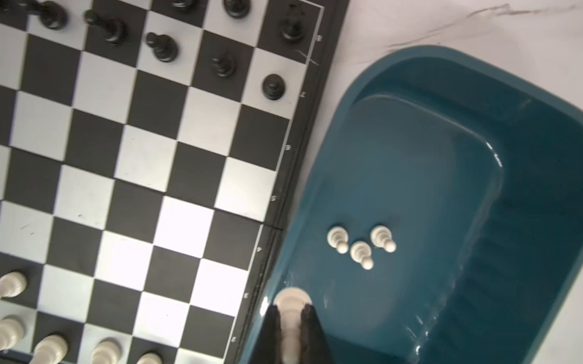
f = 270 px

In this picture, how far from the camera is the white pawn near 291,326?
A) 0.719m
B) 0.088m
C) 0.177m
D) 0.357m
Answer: B
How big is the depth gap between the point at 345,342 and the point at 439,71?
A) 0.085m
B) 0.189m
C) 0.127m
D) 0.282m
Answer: A
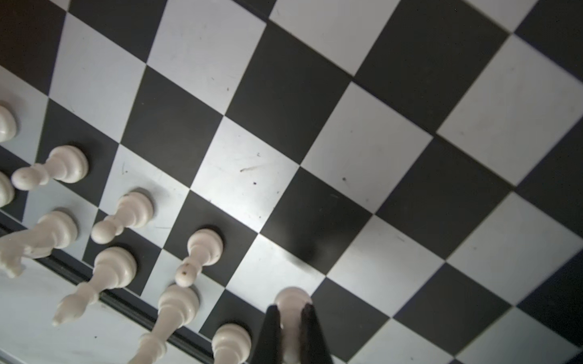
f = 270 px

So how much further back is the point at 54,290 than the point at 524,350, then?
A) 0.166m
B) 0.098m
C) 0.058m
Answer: C
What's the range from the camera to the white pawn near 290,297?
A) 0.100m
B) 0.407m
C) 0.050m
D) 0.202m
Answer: A
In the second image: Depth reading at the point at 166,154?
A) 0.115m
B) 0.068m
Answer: A
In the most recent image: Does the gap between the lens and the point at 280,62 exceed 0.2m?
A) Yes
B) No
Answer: B
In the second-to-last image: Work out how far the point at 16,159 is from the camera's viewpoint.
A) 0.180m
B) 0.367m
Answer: A
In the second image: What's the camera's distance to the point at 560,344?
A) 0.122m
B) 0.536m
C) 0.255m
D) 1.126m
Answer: A
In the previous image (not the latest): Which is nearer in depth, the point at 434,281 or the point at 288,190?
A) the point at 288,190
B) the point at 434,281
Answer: A
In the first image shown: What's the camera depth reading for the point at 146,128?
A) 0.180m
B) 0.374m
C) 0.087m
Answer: A
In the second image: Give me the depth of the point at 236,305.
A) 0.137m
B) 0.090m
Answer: A
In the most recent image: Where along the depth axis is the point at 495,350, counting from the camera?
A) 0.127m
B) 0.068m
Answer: A
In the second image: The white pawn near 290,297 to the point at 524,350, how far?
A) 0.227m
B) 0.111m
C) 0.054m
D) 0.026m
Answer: B
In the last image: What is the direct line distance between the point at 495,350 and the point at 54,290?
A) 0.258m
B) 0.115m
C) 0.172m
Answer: A
